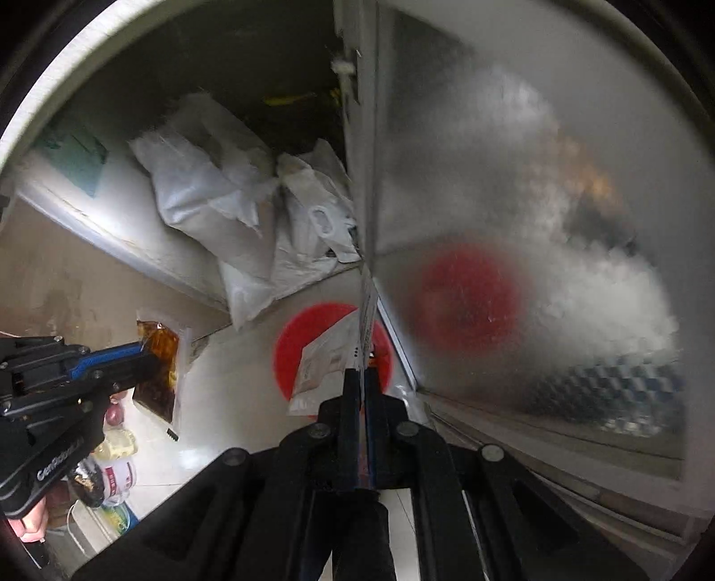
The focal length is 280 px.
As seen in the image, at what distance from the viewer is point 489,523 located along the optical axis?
4.5 centimetres

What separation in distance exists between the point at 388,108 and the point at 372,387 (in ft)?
0.693

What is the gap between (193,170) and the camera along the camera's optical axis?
11.75 inches

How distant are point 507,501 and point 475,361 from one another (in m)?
0.217

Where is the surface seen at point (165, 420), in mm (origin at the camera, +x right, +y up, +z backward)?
(-126, -74, -131)

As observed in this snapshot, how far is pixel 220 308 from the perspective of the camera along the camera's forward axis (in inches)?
22.76

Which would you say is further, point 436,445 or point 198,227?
point 198,227

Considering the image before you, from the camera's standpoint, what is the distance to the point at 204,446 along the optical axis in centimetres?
65.9

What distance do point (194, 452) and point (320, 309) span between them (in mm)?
656

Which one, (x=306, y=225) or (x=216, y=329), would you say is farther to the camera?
(x=216, y=329)

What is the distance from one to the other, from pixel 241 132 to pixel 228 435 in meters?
0.765

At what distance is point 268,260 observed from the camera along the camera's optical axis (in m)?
0.587

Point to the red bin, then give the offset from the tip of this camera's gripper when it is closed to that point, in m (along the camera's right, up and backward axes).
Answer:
(290,353), offset (-0.145, -0.062, -0.412)

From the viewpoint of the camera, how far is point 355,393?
0.100m

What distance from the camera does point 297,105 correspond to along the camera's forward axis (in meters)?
0.350

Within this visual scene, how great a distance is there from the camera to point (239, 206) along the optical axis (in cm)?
36.6

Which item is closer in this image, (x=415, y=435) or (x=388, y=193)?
(x=415, y=435)

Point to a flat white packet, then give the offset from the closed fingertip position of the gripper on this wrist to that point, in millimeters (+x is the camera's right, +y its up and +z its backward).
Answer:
[328,357], offset (-20, 6, -29)

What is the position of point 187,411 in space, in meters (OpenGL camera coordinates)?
(-0.542, -0.332, -0.682)
